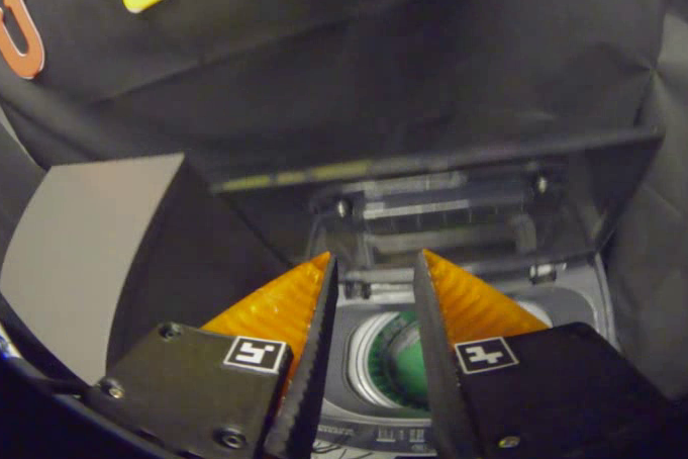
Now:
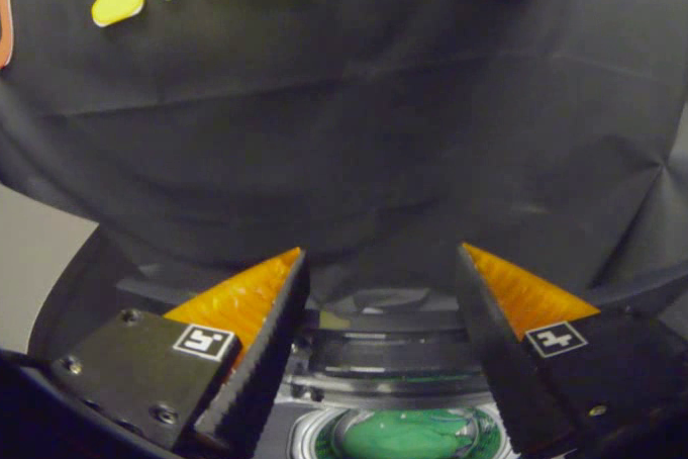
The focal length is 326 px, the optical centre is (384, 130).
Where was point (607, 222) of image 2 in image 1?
[610, 128]
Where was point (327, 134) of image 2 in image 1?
[350, 66]
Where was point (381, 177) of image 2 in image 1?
[402, 97]
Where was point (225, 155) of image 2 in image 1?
[265, 97]
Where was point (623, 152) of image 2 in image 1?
[614, 61]
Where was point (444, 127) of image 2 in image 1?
[448, 48]
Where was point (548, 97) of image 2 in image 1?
[535, 15]
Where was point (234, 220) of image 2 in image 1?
[280, 156]
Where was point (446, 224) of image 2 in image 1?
[465, 135]
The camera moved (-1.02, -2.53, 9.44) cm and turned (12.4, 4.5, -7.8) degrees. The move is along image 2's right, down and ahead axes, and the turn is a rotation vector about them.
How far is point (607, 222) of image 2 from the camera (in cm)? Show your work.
Match in image 1: (610, 128)
Lens distortion: too large to triangulate
Estimated depth ≈ 52.5 cm
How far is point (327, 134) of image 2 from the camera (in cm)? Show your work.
Match in image 1: (350, 66)
Lens distortion: too large to triangulate
Estimated depth ≈ 51.7 cm
